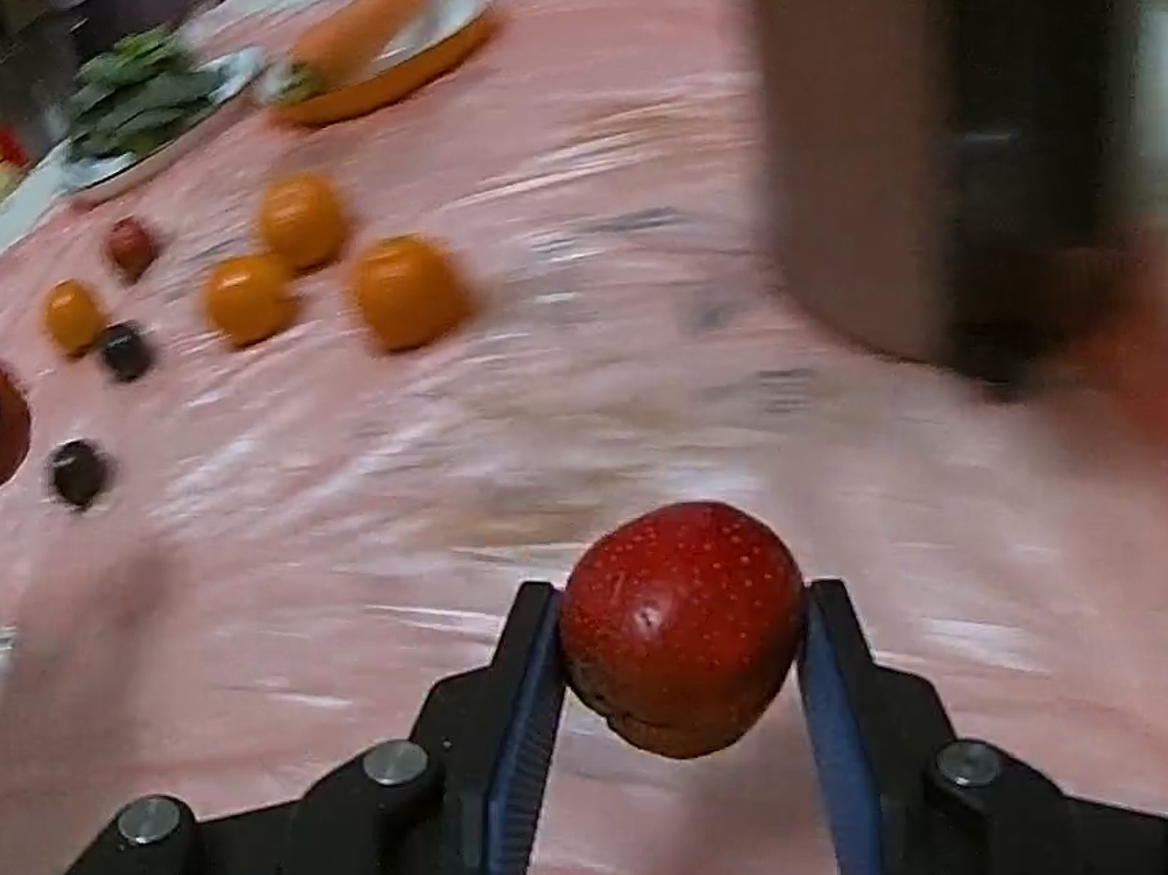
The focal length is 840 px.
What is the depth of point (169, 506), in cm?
25.6
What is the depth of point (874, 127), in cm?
21.6
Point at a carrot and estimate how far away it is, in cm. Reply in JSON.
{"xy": [344, 40], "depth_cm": 46.7}
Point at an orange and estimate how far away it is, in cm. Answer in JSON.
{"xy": [412, 299], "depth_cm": 28.4}
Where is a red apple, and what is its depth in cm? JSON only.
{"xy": [684, 605], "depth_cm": 10.2}
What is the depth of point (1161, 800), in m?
0.134
